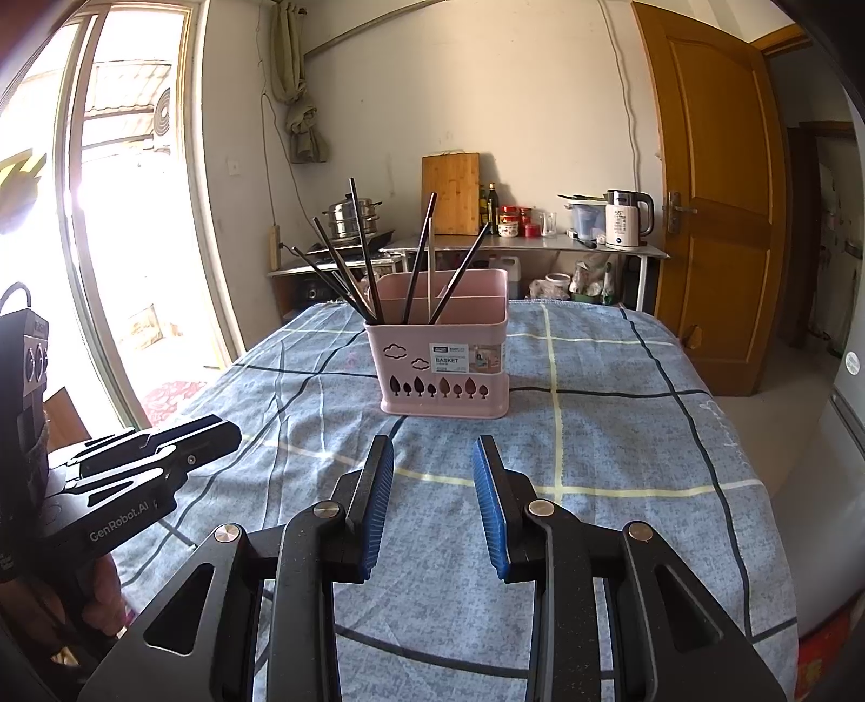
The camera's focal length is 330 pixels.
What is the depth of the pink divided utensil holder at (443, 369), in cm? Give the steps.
Real span ≈ 13.8 cm
Opposite edges: (370, 345), (504, 343)
Span in the image = √((504 − 370)² + (345 − 343)²) = 134 px
Distance = focal length × real span ÷ span in the image = 330 × 13.8 ÷ 134 = 34.0 cm
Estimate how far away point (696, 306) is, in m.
1.147
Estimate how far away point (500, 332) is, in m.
0.310
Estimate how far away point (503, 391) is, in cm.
35.2
